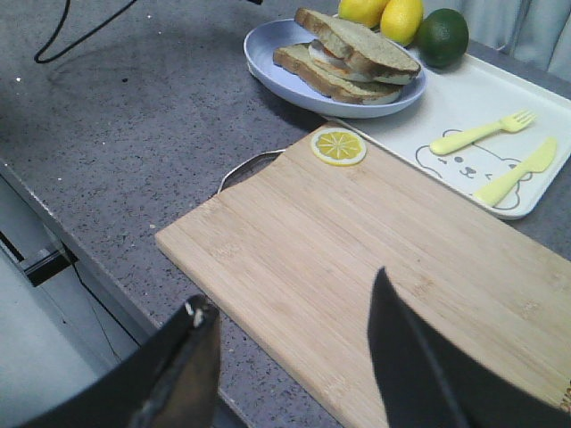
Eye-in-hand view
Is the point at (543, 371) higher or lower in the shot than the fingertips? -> lower
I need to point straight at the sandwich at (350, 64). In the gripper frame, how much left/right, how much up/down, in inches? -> 2.7 in to the right, 1.7 in up
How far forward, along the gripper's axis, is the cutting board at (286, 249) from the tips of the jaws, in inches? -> 9.1 in
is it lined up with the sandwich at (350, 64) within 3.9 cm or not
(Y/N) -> N
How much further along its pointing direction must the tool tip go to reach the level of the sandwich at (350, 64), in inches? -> 16.1 in
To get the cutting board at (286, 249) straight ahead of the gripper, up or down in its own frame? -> down
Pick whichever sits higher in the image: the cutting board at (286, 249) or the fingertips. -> the cutting board at (286, 249)
